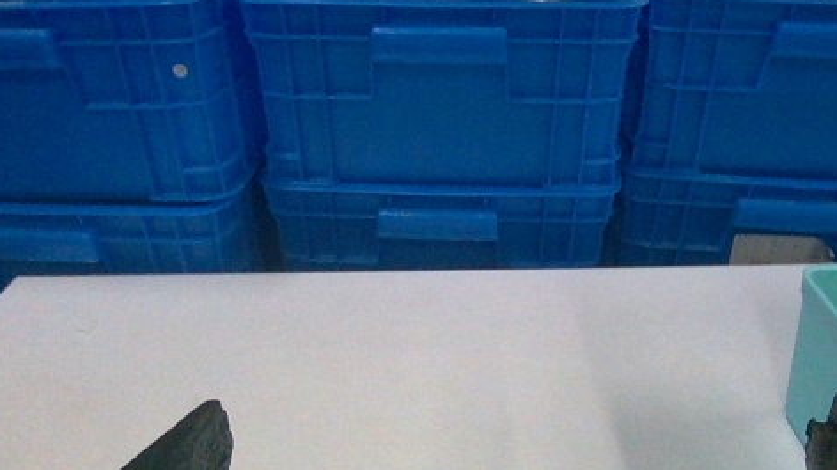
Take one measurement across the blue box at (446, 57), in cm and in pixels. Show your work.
True size ≈ 29.0 cm
Endpoints: (258, 57), (626, 57)
Size in pixels = 626 − 258 = 368 px
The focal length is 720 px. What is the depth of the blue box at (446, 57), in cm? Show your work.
Depth = focal length × true size ÷ size in pixels = 720 × 29.0 ÷ 368 = 56.7 cm
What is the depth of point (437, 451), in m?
0.42
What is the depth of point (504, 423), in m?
0.45
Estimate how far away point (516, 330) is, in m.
0.53
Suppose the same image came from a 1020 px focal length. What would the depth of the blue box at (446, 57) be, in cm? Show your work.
Depth = focal length × true size ÷ size in pixels = 1020 × 29.0 ÷ 368 = 80.4 cm
